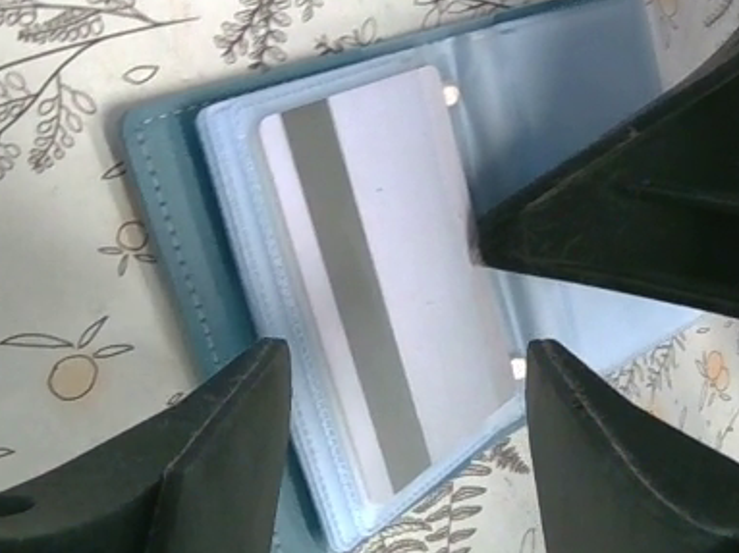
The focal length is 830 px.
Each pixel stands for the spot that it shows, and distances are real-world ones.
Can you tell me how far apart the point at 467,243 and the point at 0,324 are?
4.02 inches

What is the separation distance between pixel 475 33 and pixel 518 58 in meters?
0.014

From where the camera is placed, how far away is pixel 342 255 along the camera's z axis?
0.569 feet

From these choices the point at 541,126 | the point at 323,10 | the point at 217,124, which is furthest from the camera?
the point at 541,126

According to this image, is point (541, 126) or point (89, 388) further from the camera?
point (541, 126)

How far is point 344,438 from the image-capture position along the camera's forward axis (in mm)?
175

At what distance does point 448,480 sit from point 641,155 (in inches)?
3.50

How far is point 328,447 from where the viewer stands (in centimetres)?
17.3

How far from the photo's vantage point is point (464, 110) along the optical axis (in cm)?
19.7

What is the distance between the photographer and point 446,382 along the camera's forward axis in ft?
0.634

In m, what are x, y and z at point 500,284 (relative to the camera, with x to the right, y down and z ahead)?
(0.033, 0.002, 0.205)

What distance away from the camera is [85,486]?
0.272 ft

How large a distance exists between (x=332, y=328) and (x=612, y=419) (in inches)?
3.18

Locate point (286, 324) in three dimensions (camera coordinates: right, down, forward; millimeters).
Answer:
(-16, 9, 166)

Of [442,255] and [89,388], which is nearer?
[89,388]

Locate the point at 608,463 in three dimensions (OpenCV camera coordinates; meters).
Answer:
(0.025, 0.020, 0.087)

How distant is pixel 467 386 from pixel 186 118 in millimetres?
91

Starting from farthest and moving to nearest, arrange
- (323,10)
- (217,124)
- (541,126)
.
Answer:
(541,126), (323,10), (217,124)

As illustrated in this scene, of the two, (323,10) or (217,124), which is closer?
(217,124)

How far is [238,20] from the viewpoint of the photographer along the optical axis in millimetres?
169

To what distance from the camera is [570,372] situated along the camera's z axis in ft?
0.393

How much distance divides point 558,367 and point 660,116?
3.30 inches

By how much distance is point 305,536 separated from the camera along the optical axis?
17.5 centimetres
